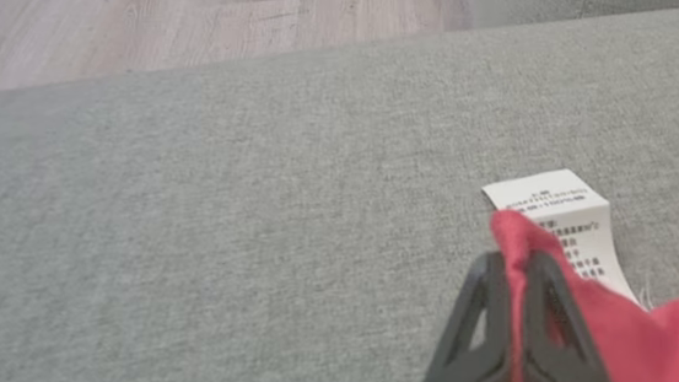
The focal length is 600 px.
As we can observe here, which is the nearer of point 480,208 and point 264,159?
point 480,208

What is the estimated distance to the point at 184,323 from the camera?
15.5 cm

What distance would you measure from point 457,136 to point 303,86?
7.1 cm

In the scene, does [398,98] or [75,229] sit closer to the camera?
[75,229]

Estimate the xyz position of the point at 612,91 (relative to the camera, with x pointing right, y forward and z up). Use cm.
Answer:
(9.1, 19.0, 3.5)

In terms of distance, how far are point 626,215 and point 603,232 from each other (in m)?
0.015

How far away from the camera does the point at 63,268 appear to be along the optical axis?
0.179 m

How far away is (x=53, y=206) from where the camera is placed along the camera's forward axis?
7.95 inches

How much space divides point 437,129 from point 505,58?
0.175ft

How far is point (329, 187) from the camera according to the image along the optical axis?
18.0cm

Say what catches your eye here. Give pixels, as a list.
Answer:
- label [562, 226]

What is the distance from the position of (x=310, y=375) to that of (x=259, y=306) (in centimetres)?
2.5

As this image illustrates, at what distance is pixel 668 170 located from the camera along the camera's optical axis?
15.3 centimetres

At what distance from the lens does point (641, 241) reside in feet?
0.451

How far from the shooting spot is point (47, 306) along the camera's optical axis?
171mm

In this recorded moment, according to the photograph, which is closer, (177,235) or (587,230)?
(587,230)

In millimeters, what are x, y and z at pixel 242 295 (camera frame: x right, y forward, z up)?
(-23, 157, -26)

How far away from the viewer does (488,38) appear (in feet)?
0.799
